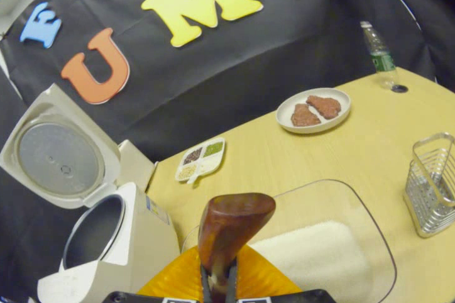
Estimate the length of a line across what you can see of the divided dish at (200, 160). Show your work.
Physical size ≈ 17.0 cm
Opposite edges: (174, 175), (225, 148)
Size in pixels = sqrt((225 - 174)^2 + (175 - 148)^2) = 58 px
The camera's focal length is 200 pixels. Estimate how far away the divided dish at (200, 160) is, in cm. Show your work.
Distance from the camera = focal length * physical size / size in pixels = 200 * 17.0 / 58 = 58.6 cm
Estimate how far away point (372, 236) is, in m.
0.182
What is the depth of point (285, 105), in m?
0.526
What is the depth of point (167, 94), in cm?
66.4
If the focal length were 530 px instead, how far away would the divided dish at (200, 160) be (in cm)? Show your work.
Distance from the camera = focal length * physical size / size in pixels = 530 * 17.0 / 58 = 155.3 cm
